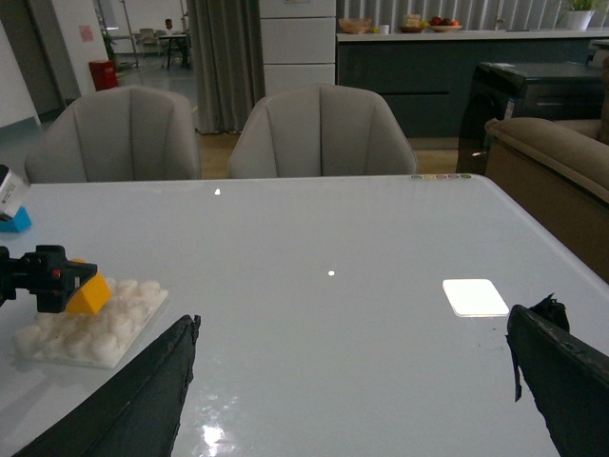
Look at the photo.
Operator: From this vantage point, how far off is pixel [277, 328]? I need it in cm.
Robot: 46.5 centimetres
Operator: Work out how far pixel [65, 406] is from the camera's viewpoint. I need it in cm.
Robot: 37.2 centimetres
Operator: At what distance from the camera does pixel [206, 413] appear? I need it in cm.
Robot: 36.6 centimetres
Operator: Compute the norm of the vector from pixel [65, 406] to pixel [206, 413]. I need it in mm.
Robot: 142 millimetres
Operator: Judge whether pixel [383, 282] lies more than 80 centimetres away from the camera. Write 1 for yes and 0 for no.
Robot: 0
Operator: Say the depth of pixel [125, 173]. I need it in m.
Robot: 1.045 metres
